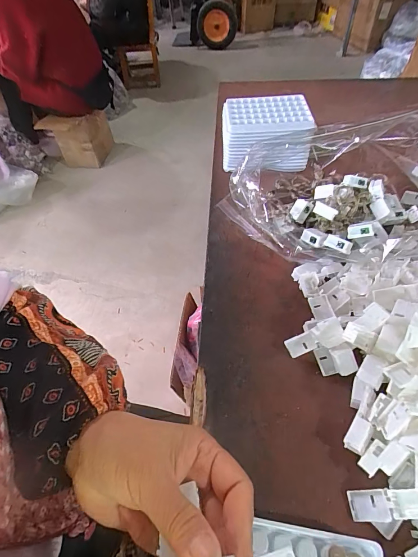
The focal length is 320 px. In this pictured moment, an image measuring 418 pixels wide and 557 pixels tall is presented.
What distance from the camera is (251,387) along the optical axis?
0.995 ft

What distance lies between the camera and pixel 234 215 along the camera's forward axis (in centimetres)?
40.3

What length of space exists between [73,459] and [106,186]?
164.2 cm

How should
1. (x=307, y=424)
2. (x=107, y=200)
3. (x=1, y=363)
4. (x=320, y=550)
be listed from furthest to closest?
(x=107, y=200), (x=307, y=424), (x=1, y=363), (x=320, y=550)

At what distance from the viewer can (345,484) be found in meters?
0.254

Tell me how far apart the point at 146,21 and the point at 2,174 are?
1.345 metres

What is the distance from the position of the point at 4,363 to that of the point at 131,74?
2725mm

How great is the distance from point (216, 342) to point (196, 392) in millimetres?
55

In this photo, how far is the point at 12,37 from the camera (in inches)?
49.36

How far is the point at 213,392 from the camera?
302 mm

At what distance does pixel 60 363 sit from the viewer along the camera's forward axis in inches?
10.08

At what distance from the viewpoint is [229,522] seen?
0.175 metres

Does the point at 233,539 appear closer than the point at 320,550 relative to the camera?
Yes

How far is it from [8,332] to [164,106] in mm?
2297

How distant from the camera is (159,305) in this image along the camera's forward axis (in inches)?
48.06

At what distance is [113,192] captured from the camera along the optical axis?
1638mm

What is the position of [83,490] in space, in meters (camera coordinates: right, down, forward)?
(-0.080, 0.135, 0.202)

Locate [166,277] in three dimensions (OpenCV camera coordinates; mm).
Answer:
(-174, -6, 1303)

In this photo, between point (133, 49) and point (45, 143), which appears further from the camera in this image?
point (133, 49)

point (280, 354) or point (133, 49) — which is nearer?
point (280, 354)

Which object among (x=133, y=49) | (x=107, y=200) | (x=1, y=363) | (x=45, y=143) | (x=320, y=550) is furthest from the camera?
(x=133, y=49)

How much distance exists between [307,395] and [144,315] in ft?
3.212

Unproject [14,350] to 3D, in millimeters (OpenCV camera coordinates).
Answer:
(-163, 60, 267)
